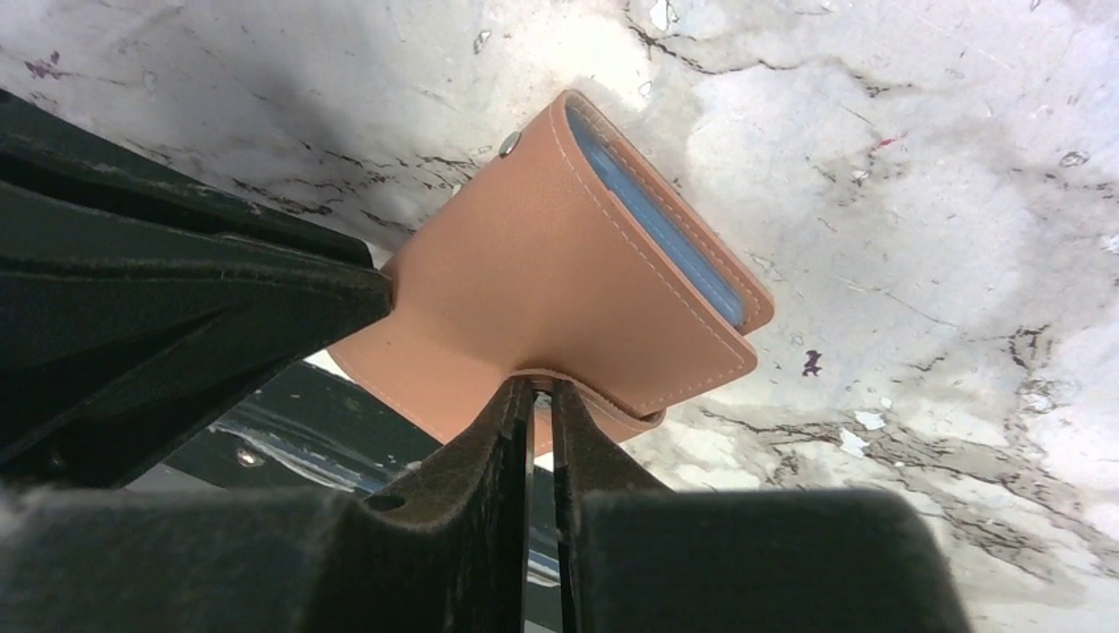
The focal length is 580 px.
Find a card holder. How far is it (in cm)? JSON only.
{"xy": [569, 280], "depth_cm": 12.8}
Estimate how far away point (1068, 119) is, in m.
0.10
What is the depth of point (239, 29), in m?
0.13
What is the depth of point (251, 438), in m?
0.24
